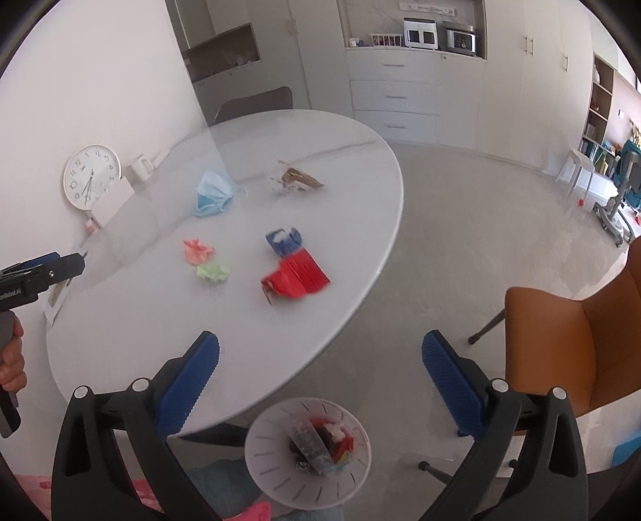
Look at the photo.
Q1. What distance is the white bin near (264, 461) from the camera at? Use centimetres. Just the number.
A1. 40.7

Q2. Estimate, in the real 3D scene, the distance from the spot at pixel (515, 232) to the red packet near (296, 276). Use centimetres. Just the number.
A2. 159.5

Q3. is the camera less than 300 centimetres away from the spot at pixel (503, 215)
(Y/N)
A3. Y

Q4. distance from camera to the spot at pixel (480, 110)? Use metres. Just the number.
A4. 1.427

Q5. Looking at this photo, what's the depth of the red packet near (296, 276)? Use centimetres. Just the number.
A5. 32.2

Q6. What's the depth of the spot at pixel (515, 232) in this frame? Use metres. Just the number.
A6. 1.216

